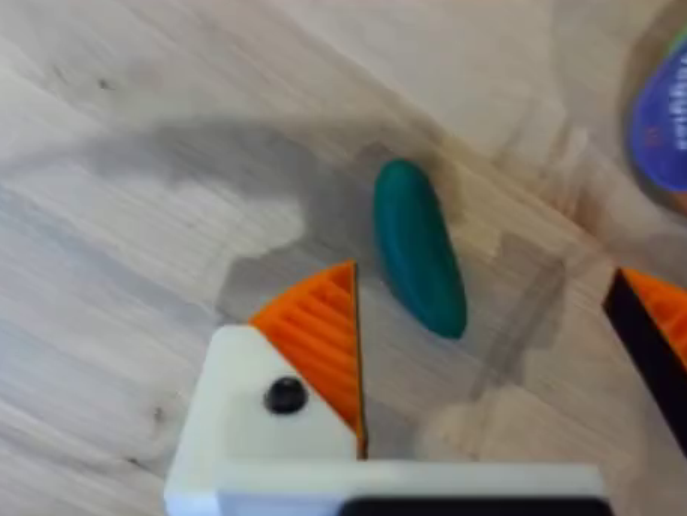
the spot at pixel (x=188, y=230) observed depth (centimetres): 27
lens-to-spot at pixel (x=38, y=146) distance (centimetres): 25
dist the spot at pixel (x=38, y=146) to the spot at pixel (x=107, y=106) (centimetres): 4
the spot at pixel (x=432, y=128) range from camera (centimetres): 28
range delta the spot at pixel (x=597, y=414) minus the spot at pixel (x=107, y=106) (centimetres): 6
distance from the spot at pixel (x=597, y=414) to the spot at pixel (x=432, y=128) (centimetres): 19
